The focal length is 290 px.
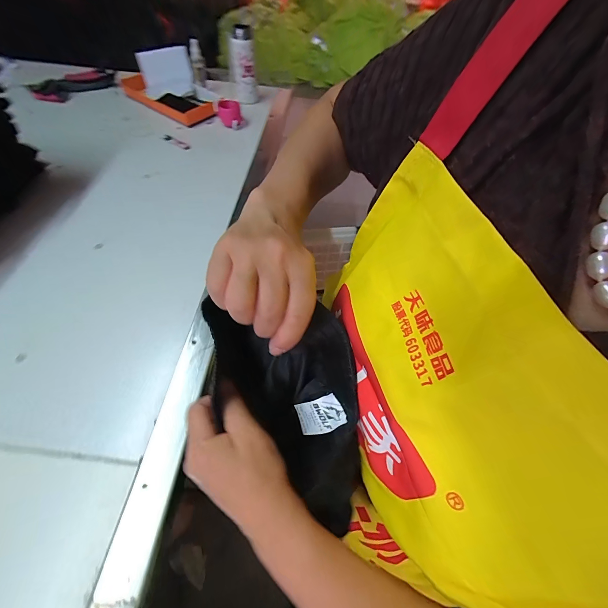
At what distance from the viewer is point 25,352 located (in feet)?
1.518

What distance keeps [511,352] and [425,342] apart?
49 millimetres

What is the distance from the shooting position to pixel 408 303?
0.198m

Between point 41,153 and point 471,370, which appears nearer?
point 471,370

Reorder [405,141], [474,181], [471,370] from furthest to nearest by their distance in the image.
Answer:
[405,141] → [474,181] → [471,370]

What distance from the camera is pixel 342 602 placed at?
0.183 metres

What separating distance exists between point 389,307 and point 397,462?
10.6cm

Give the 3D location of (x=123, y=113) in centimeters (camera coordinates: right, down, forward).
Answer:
(-55.4, -58.2, 89.0)

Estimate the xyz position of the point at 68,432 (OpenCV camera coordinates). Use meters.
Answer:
(-0.330, 0.180, 0.407)

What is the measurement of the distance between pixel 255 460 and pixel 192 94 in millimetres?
1115

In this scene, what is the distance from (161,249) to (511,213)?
0.737 m

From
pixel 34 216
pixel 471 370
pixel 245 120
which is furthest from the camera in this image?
pixel 245 120

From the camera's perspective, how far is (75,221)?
1.923 feet

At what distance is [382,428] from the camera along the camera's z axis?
0.207 m

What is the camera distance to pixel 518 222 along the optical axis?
0.153 meters

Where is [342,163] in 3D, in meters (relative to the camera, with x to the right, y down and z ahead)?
(0.045, -0.164, 0.340)

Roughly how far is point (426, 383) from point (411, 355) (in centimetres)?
2.0

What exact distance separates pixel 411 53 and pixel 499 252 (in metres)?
0.177

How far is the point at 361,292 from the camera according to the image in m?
0.231

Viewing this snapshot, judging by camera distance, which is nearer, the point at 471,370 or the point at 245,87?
the point at 471,370

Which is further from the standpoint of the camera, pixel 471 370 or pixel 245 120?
pixel 245 120

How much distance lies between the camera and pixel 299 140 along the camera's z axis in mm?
294

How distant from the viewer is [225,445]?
22.0cm
